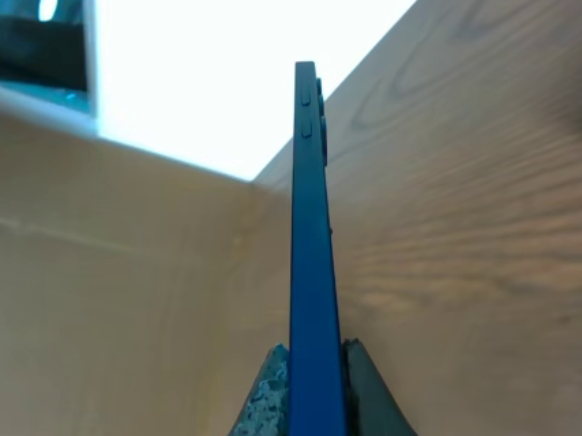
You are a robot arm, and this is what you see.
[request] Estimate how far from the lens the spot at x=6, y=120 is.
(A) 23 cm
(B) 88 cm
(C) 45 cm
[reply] B
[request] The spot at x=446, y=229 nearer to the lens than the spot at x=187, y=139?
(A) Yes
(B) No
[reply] A
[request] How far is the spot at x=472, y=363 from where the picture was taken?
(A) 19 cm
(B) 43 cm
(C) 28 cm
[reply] C
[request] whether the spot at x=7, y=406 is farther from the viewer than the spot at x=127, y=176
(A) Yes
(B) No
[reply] B
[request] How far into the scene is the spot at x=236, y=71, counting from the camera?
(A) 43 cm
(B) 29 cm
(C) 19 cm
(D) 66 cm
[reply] D
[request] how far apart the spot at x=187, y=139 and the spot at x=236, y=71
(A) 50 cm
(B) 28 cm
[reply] B
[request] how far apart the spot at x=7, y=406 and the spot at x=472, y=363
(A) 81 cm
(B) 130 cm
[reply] A
